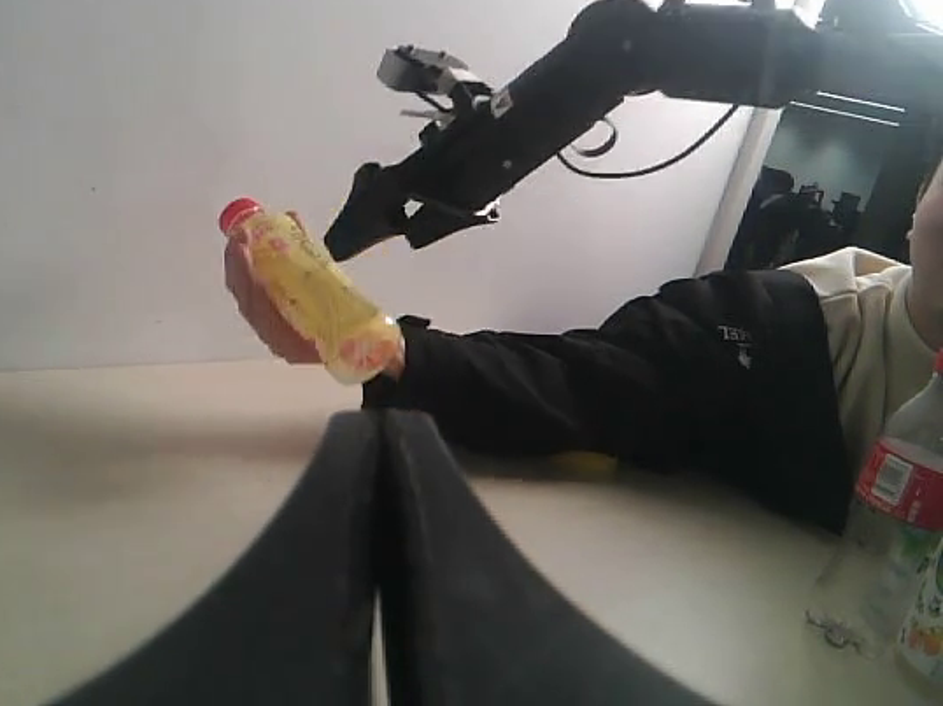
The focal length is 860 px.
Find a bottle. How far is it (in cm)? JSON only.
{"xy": [314, 295], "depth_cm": 57.0}
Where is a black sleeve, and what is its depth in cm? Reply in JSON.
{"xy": [707, 377], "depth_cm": 78.3}
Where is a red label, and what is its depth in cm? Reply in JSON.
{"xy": [898, 486], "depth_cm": 54.8}
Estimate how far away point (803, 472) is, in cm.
78.4
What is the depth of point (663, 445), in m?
0.790
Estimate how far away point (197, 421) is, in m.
0.732
